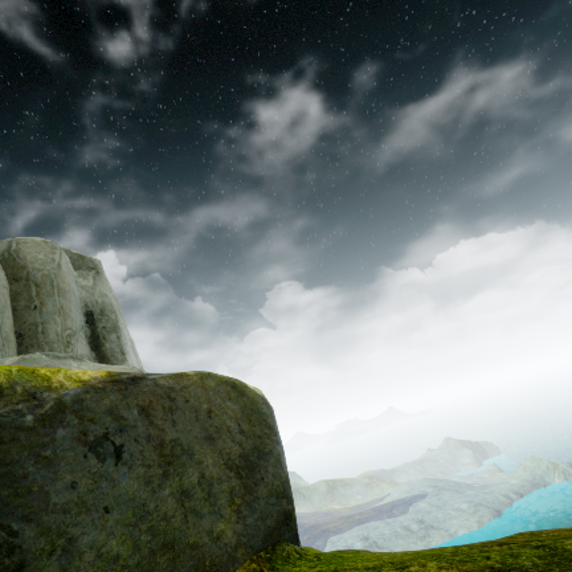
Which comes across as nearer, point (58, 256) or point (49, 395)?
point (49, 395)

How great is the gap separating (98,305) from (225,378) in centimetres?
1388

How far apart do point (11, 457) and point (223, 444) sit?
1018mm

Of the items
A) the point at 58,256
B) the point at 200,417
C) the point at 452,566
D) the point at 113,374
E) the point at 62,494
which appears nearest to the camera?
the point at 62,494

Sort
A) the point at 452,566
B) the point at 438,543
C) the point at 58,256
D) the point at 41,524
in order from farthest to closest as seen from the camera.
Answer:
the point at 438,543, the point at 58,256, the point at 452,566, the point at 41,524

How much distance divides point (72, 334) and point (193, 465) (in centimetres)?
1138

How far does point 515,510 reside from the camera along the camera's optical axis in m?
52.4

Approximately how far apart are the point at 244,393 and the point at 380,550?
54.9 meters

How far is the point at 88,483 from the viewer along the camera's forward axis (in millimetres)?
1697

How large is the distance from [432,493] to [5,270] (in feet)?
208

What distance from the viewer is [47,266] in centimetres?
1195

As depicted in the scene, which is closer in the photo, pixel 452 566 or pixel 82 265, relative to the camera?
pixel 452 566

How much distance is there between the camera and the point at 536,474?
5881 centimetres

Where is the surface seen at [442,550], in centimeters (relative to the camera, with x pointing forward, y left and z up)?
(217, -84, -142)

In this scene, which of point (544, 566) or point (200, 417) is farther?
point (200, 417)

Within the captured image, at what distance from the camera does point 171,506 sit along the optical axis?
1867mm

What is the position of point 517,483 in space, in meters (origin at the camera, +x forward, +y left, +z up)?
(58.43, -33.48, -28.72)

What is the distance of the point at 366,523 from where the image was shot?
175 ft

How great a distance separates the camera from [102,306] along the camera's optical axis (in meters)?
15.4

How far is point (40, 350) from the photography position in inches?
433

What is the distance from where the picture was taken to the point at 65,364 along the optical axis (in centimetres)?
677

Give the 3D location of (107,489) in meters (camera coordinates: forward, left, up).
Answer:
(1.74, 0.72, -0.83)

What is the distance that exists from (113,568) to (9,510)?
42 cm
